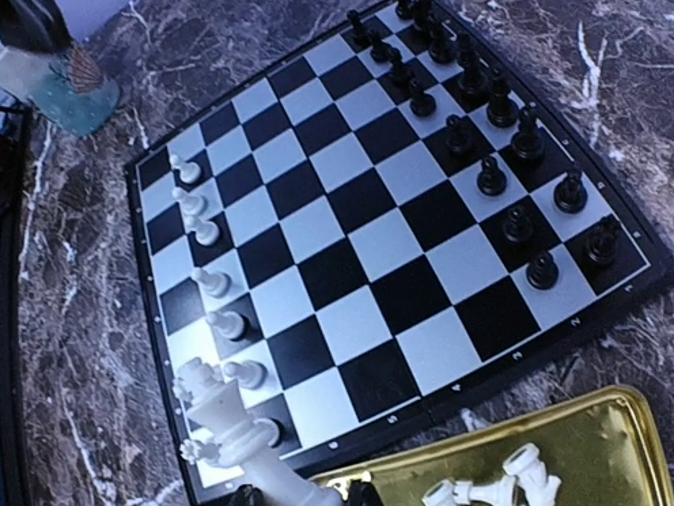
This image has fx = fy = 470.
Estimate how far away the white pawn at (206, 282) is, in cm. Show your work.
Real size ≈ 2.2 cm
Endpoints: (193, 280), (229, 287)
Size in the image = √((229 − 193)² + (287 − 280)²) = 37 px
Depth = focal length × real size ÷ size in the image = 470 × 2.2 ÷ 37 = 27.9 cm
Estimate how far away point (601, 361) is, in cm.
18.9
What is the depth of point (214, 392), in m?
0.09
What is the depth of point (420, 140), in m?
0.26
